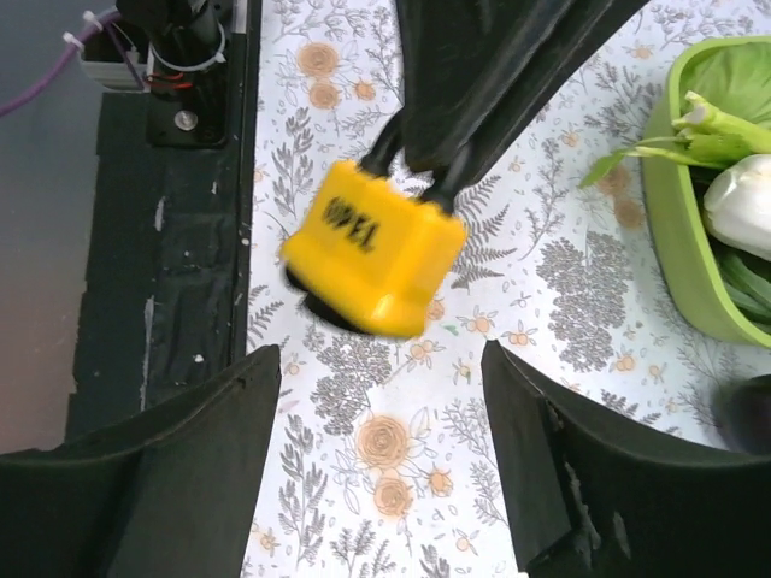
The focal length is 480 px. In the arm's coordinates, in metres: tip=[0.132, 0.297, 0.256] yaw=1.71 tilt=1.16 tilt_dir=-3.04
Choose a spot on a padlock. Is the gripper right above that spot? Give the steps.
Padlock: pixel (371, 246)
Spot straight below the gripper: (381, 355)
Error right in the picture ≈ -0.006 m
Error up in the picture ≈ 0.022 m
Picture right, in the arm's axes = (cos(yaw), sin(yaw)) = (cos(1.71), sin(1.71)) = (-0.139, 0.990)
Picture up, in the arm's axes = (-sin(yaw), cos(yaw)) = (-0.990, -0.139)
Move = error right · picture right + error up · picture up = -0.006 · (-0.139, 0.990) + 0.022 · (-0.990, -0.139) = (-0.021, -0.009) m
Target = tip + move = (0.132, 0.297) + (-0.021, -0.009) = (0.111, 0.288) m
Distance to move = √((-0.021)² + (-0.009)²) = 0.023 m
Lined up (within 0.02 m)? 0.023 ≥ 0.02, so no
